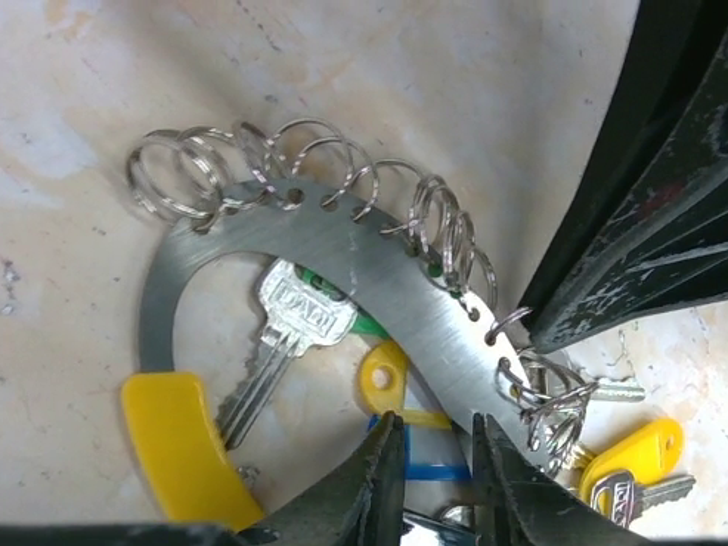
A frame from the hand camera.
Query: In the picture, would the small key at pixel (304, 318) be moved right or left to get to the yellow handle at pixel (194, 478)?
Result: left
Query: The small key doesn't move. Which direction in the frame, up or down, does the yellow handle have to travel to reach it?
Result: up
